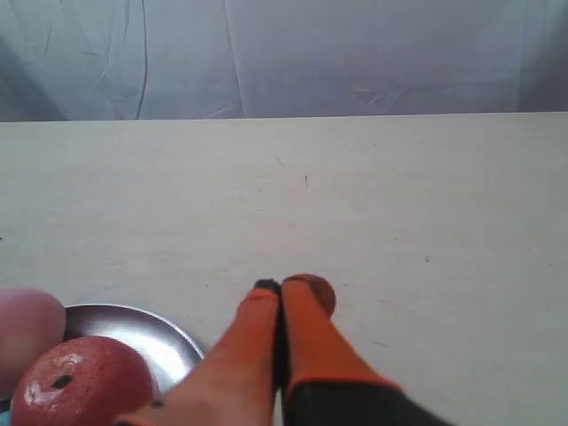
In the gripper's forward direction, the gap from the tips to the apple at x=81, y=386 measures 9 centimetres.
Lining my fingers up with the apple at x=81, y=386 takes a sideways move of 11 centimetres to the left.
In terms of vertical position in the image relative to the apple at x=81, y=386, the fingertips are further up.
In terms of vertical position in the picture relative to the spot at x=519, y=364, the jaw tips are further up.
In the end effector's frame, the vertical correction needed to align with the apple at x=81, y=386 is 11 centimetres down.
